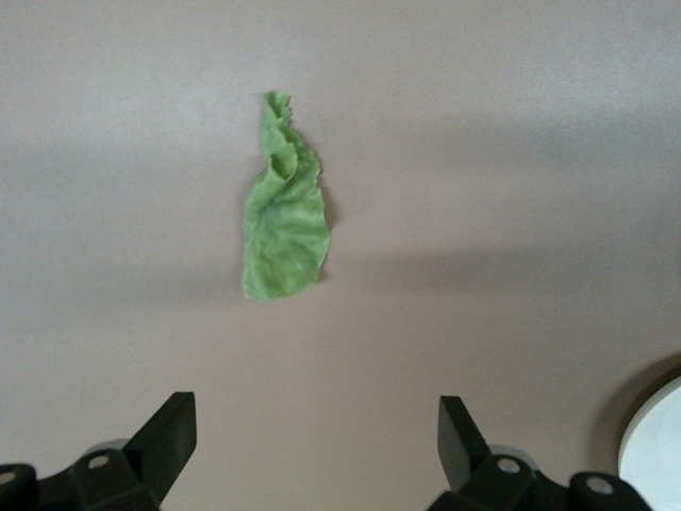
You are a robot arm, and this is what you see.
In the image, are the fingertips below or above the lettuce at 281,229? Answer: below
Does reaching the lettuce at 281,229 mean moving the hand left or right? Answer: left
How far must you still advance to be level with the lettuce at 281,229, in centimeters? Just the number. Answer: 15.2
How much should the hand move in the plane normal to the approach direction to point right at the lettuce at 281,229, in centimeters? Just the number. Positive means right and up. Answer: [-3.7, 7.2]
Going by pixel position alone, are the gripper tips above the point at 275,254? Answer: no
